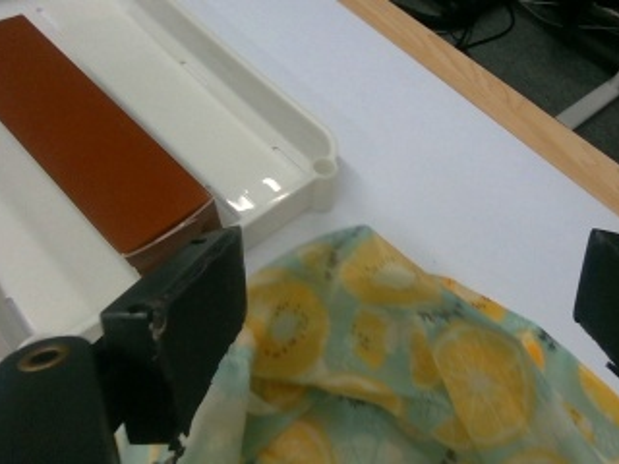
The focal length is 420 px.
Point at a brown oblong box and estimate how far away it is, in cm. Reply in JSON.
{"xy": [132, 188], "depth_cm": 20.0}
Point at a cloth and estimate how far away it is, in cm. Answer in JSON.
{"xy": [385, 370], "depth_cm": 19.9}
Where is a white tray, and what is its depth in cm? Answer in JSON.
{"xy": [43, 273], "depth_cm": 22.9}
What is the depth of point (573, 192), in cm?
32.3
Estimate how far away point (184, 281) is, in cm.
7.2
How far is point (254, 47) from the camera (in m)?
0.357
